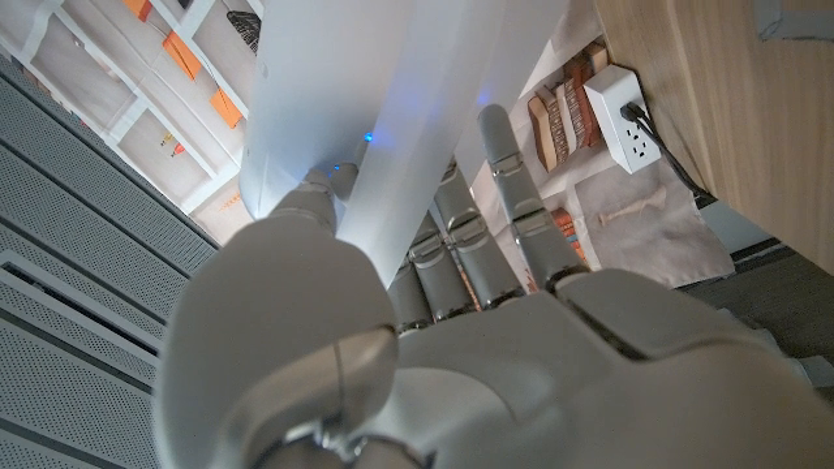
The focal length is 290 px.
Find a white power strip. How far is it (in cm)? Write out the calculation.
Location: (623, 120)
Opposite edges: (604, 69), (644, 166)
Apparent span = sqrt((644 - 604)^2 + (166 - 69)^2) = 105 px
Physical span ≈ 15.0 cm
Distance = focal length * physical span / apparent span = 290 * 15.0 / 105 = 41.4 cm
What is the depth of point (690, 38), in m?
0.271
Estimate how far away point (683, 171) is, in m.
0.381
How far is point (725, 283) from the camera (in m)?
1.355
